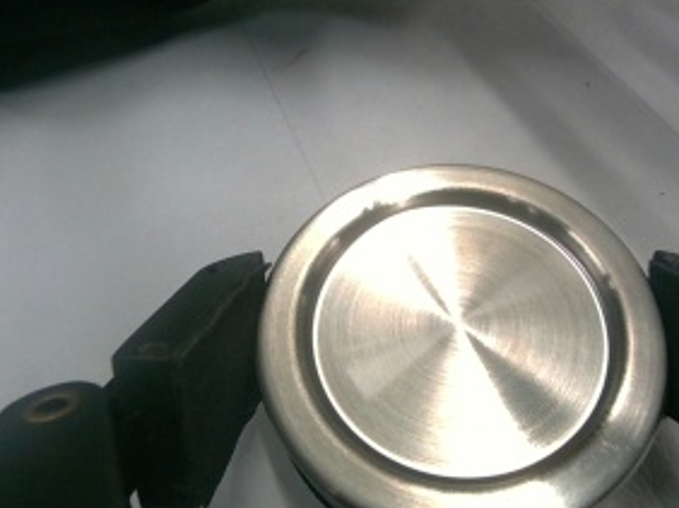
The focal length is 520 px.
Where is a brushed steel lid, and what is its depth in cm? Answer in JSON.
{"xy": [463, 345], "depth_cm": 8.0}
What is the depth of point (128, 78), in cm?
16.6
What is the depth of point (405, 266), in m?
0.09
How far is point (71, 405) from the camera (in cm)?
6.0
